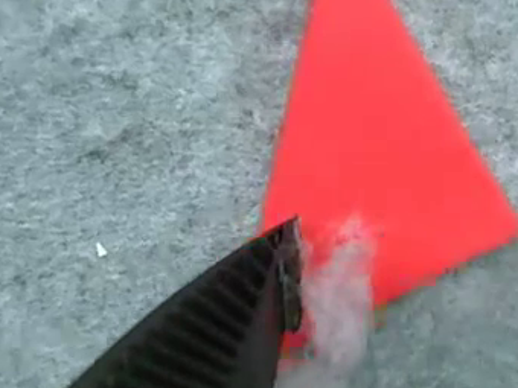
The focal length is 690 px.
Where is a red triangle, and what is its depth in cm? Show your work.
Pixel: (377, 148)
Endpoints: (273, 167), (433, 73)
Apparent size = √((433 − 273)² + (167 − 73)²) = 186 px
Real size ≈ 3.3 cm
Distance = focal length × real size ÷ apparent size = 690 × 3.3 ÷ 186 = 12.2 cm
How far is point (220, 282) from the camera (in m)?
0.108
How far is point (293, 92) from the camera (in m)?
0.119
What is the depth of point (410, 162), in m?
0.127
